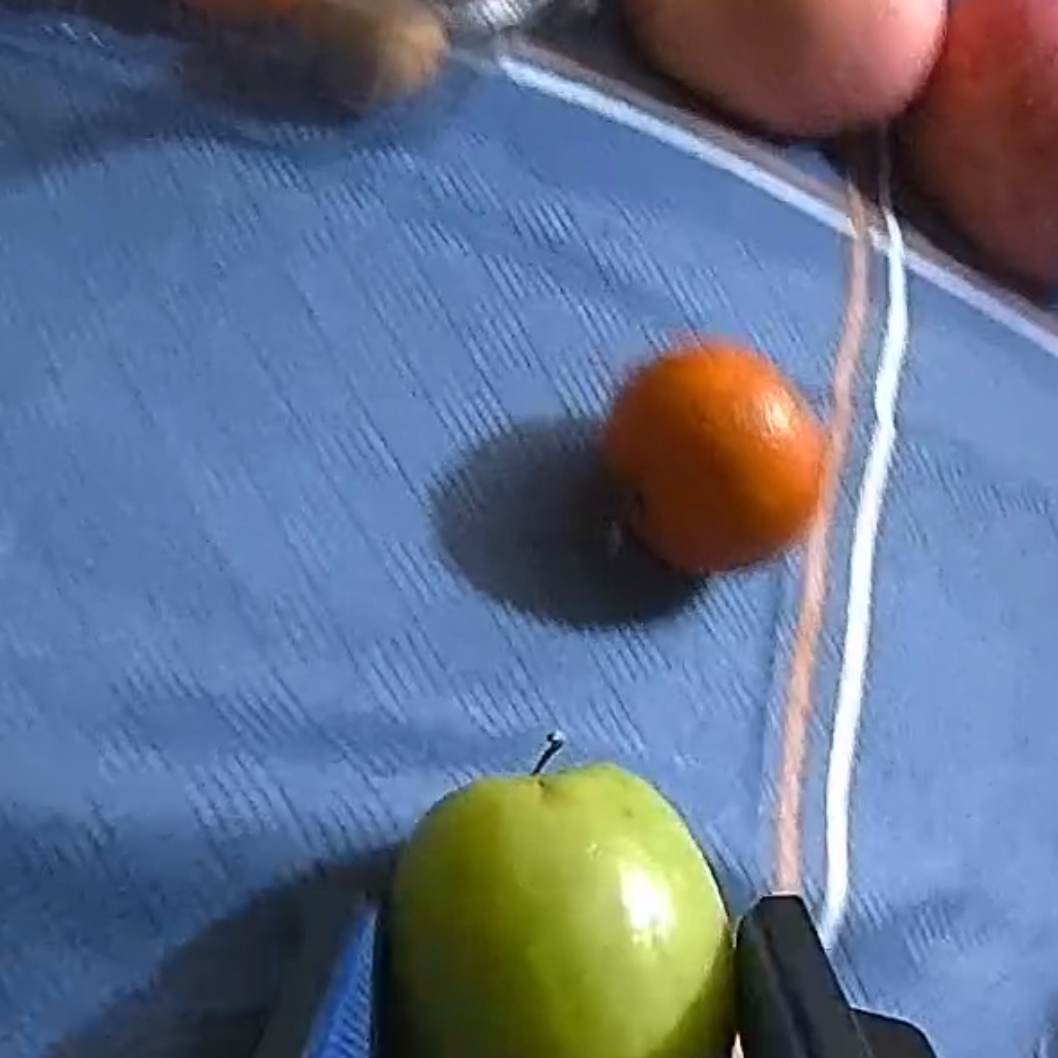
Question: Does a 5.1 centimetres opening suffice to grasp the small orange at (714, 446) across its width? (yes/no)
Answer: Yes

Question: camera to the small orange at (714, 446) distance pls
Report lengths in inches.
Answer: 6.1 inches

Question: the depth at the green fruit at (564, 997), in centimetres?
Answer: 10.6 centimetres

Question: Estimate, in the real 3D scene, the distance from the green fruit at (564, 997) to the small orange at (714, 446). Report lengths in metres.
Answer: 0.082 metres

